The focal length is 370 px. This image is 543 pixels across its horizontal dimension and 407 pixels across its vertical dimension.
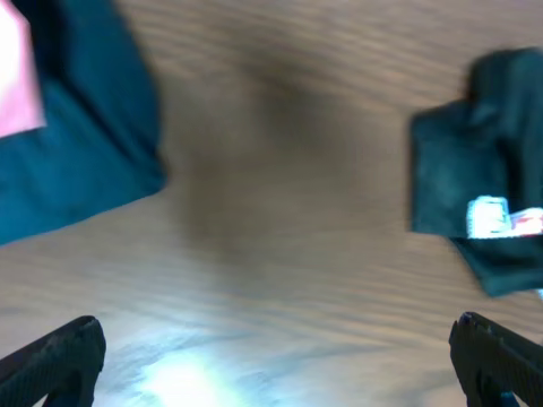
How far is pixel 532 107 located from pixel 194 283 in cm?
28.8

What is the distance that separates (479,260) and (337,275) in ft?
0.366

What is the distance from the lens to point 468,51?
1.034 ft

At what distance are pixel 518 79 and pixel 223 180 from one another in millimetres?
246

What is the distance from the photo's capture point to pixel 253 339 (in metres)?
0.257

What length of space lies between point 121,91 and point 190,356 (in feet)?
0.600

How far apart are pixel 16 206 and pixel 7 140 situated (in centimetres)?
3.7

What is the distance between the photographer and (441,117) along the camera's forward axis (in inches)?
11.78

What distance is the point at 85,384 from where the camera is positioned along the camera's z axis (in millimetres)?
88

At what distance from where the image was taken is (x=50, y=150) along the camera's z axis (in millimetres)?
207

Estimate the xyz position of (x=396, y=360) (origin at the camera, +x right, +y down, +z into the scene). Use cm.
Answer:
(9.2, 11.6, 26.8)

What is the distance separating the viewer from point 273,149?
0.280 metres

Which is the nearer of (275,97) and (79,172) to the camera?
(79,172)

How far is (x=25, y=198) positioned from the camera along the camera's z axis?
0.209m

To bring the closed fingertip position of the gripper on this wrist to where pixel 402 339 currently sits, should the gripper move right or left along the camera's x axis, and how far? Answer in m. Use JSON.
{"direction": "right", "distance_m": 0.096}

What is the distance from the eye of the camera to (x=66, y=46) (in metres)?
0.228

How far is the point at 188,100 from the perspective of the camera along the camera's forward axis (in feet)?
0.909

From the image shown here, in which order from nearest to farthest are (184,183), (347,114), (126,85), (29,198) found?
(29,198) → (126,85) → (184,183) → (347,114)

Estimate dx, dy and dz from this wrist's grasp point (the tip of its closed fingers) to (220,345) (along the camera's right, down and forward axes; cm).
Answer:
(-3.6, 6.4, 15.9)

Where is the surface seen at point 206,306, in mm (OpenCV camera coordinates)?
(-45, 72, 256)

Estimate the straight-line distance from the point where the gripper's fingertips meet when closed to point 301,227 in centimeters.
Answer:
18.0

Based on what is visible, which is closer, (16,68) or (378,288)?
(16,68)

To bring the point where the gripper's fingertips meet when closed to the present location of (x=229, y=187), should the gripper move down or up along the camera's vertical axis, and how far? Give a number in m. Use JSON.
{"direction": "up", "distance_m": 0.046}

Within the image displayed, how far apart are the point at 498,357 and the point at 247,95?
0.247 meters

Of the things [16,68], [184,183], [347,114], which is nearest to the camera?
[16,68]

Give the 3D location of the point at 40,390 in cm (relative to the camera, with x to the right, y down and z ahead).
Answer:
(-4.5, 3.7, 7.2)

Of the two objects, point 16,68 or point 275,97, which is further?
point 275,97
